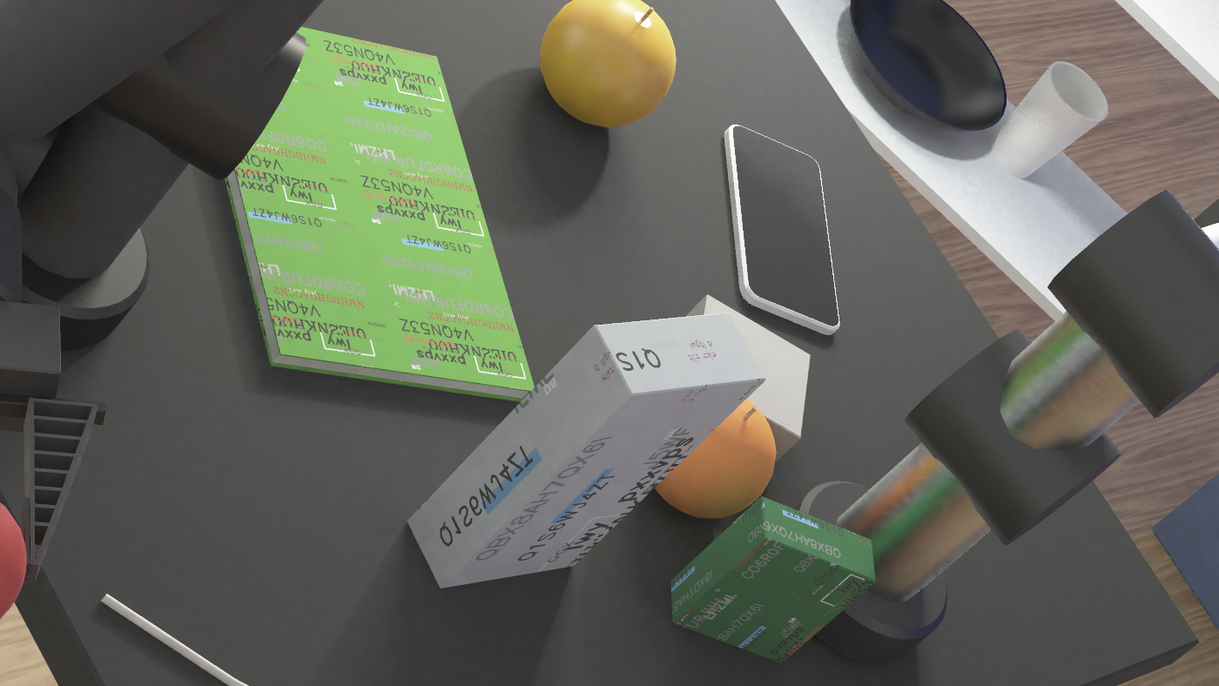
From where the picture was taken, the phone located at (780,230) is about 6.4 feet away.
Pixel (826,420) has a depth from the camera of 6.2 feet.
The picture puts the book located at (373,230) at a depth of 5.7 feet.
From where the picture was taken, the box located at (585,447) is about 5.0 feet away.
In this image, the depth of pixel (454,280) is roughly 5.7 feet.
Looking at pixel (1020,130) and pixel (1116,627), what sits nearer the lens is pixel (1116,627).
Of the two, pixel (466,466) and pixel (800,107), the farther is pixel (800,107).
